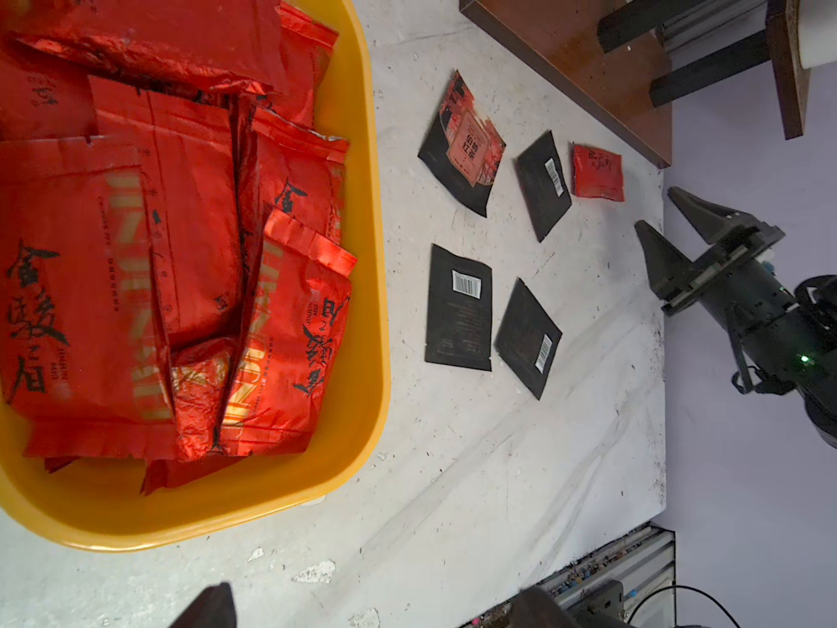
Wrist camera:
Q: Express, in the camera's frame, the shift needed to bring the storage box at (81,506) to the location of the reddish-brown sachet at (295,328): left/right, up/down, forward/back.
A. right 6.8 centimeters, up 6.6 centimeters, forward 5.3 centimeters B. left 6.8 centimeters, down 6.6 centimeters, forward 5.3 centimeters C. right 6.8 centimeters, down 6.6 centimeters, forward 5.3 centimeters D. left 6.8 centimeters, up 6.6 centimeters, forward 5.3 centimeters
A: A
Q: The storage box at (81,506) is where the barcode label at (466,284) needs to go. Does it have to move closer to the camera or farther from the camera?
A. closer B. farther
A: A
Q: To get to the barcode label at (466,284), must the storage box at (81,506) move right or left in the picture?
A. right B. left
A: A
